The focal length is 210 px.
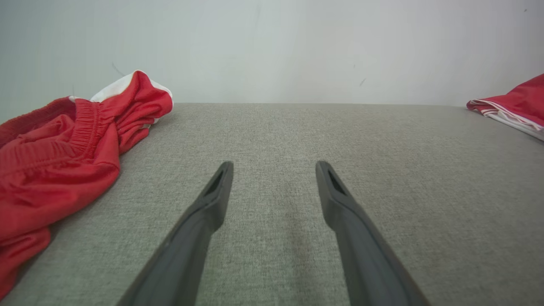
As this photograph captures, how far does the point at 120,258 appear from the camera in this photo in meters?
0.116

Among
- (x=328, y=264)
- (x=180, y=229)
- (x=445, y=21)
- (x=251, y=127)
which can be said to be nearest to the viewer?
(x=180, y=229)

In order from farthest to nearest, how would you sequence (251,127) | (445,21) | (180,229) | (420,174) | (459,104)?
1. (459,104)
2. (445,21)
3. (251,127)
4. (420,174)
5. (180,229)

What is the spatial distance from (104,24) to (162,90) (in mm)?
307

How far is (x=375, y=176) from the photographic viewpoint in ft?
0.570

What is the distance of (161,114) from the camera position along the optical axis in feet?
0.766

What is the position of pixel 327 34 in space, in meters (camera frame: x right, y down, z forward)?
(0.124, -0.240, 0.433)

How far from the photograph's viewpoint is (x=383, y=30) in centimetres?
43.6

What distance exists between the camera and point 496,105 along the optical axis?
322 mm

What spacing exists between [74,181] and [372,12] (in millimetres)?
542

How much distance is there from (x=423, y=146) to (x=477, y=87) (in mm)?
520

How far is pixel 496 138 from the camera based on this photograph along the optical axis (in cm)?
24.2

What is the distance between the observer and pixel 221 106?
12.47 inches

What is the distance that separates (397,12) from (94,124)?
0.560 metres

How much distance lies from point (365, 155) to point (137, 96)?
246mm

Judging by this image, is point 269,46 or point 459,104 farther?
point 459,104

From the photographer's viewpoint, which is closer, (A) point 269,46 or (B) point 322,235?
(B) point 322,235

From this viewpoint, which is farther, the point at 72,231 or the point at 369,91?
the point at 369,91

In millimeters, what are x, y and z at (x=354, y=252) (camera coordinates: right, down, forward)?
(26, 32, 62)

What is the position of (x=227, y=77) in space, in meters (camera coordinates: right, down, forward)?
(-0.094, -0.157, 0.462)

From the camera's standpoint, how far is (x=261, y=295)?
0.103 meters

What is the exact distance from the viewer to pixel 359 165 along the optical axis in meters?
0.184

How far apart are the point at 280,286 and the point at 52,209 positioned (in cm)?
14.2
